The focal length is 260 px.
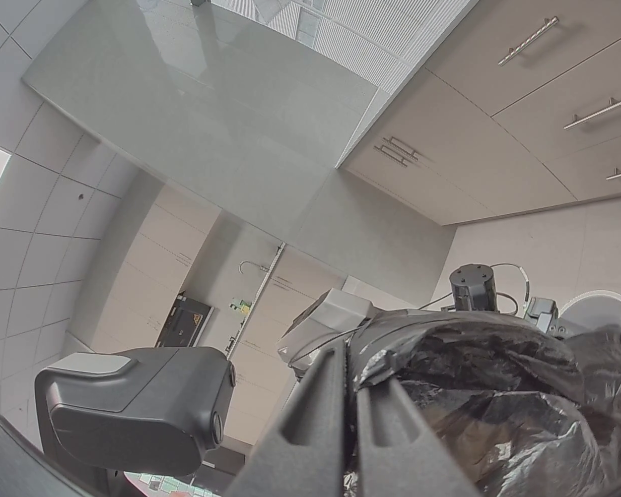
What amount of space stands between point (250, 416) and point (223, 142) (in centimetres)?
282.4

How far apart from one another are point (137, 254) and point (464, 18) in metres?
3.172

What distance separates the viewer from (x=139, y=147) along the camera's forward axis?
1095mm

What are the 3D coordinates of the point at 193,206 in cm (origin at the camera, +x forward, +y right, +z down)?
(268.9, -126.6, -41.5)

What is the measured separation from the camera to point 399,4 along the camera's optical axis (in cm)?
68.5

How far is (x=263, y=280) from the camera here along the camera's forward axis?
2734 millimetres

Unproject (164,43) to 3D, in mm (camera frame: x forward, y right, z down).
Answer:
(1095, -863, -1090)

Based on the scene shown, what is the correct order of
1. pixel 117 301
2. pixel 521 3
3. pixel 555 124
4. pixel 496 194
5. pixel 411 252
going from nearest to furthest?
1. pixel 521 3
2. pixel 555 124
3. pixel 496 194
4. pixel 411 252
5. pixel 117 301

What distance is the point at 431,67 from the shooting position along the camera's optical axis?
46.3 centimetres

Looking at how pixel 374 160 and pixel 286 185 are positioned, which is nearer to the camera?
pixel 374 160

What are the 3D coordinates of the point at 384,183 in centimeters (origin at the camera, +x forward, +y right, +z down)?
(120.9, 35.6, -31.1)

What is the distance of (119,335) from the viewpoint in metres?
2.541

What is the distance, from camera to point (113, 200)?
259.2 centimetres

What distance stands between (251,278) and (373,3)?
2.786m

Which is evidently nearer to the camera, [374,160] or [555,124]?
[555,124]

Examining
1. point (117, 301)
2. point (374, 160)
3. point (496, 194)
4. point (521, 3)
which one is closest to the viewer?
point (521, 3)

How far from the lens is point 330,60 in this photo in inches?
48.91

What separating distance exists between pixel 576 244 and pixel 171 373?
3.549 ft

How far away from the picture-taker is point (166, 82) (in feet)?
3.637

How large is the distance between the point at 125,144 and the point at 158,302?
1.999 m

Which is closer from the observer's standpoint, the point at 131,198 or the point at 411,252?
the point at 411,252

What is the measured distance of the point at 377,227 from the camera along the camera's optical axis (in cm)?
128.2

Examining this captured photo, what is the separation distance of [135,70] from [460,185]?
1703 mm
